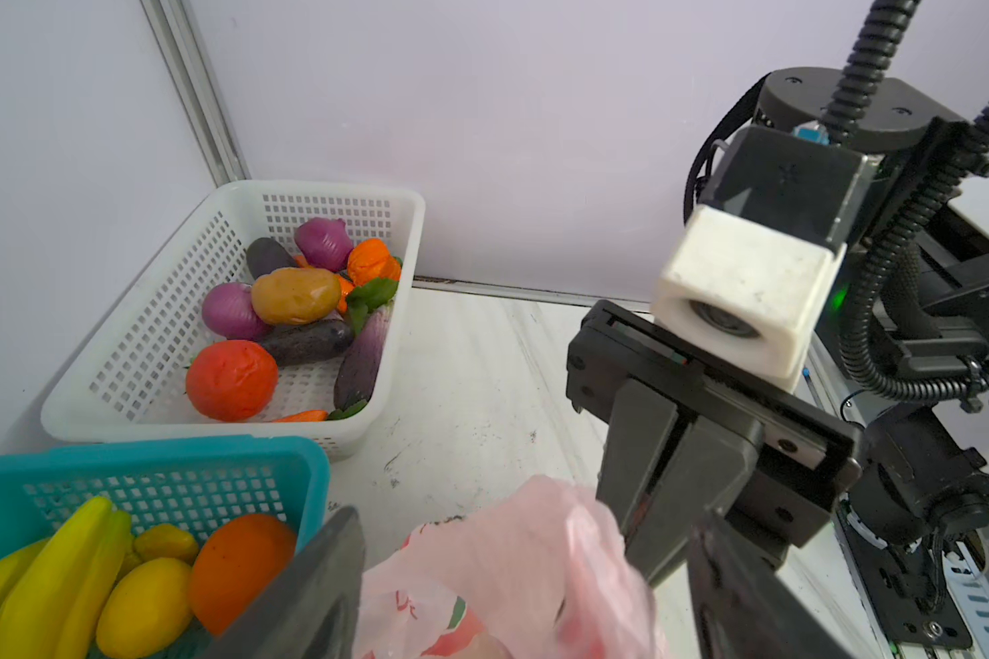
Question: By how much should the gripper move forward to bring its tips level with the orange toy fruit @ (249, 549) in inches? A rough figure will do.
Answer: 6 in

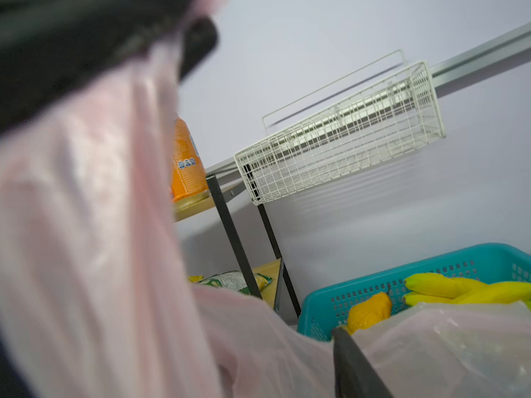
Question: By how much should the gripper move forward to bring its tips level with the yellow toy fruit @ (368, 312)?
A. 26 in B. 9 in C. 18 in D. 13 in
Answer: B

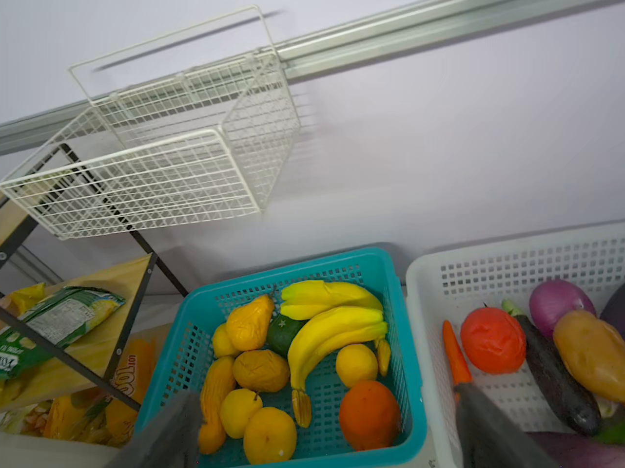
Question: By how much should the gripper move forward to bring its tips level with the orange toy fruit @ (369, 411)?
A. 7 in B. 14 in
Answer: A

